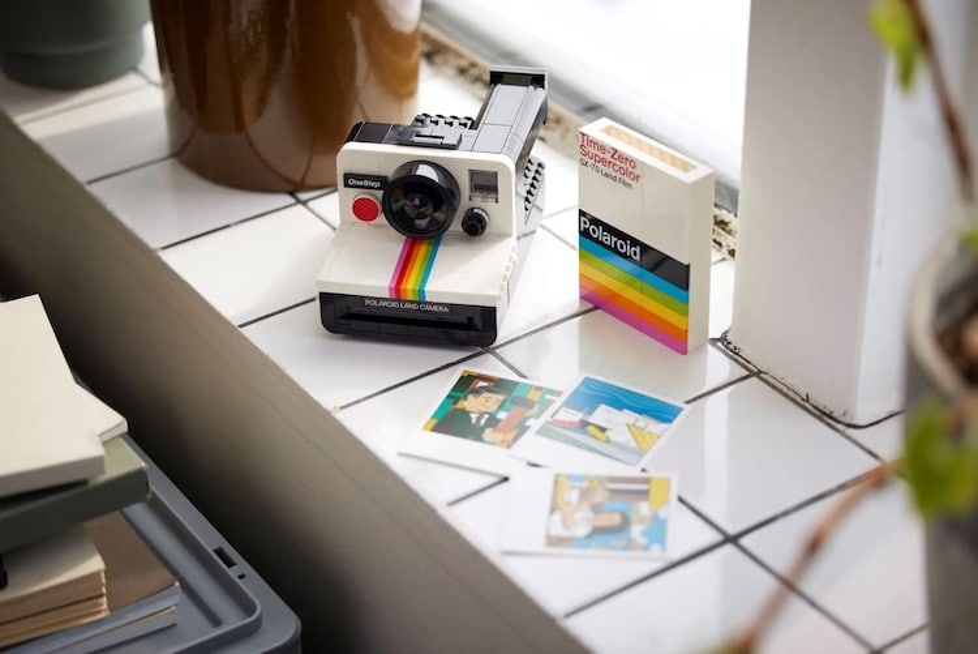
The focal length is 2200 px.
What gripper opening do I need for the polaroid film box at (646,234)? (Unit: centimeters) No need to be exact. 6 cm
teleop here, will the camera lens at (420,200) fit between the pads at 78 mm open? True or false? true
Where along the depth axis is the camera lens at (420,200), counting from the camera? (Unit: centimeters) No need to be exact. 104 cm
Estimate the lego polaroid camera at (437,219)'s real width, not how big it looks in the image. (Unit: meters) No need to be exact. 0.10 m
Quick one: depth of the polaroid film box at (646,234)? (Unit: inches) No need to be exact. 40 in
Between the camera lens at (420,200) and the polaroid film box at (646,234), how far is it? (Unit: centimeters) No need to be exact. 11 cm
